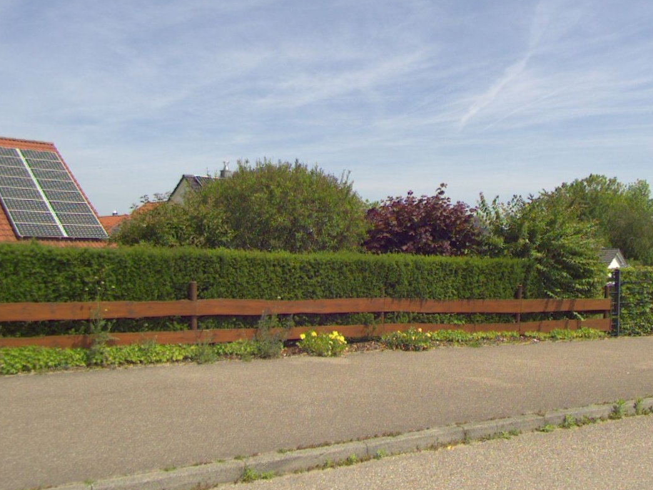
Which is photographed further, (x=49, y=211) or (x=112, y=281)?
(x=49, y=211)

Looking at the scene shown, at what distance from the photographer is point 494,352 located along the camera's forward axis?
8.82m

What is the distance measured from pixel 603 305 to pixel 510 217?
2.50 m

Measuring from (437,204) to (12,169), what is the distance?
17.6 m

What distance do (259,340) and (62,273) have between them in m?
2.53

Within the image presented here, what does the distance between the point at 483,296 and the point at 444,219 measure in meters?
2.10

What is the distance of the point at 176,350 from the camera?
7.62 m

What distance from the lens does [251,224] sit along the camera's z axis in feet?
32.5

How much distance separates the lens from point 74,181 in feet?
81.4

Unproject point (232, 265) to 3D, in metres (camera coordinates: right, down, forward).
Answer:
(-1.24, 0.26, 8.22)

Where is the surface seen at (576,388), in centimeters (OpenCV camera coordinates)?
(279, 154, 679)

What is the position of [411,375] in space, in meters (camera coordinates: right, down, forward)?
(0.99, 1.45, 7.04)

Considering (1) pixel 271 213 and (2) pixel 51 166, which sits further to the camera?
(2) pixel 51 166

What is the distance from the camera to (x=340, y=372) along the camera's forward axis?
6996mm

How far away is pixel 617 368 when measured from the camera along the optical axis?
8069 mm

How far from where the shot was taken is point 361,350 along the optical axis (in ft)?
28.1

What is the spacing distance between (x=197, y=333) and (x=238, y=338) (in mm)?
561

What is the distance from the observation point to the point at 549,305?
11344 millimetres

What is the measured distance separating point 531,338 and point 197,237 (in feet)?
18.9

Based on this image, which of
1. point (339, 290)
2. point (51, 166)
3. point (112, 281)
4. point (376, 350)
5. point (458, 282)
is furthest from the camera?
point (51, 166)

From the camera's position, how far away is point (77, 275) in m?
7.25

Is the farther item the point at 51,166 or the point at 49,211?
the point at 51,166

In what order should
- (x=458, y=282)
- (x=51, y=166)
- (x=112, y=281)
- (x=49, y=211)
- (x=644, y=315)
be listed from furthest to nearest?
1. (x=51, y=166)
2. (x=49, y=211)
3. (x=644, y=315)
4. (x=458, y=282)
5. (x=112, y=281)
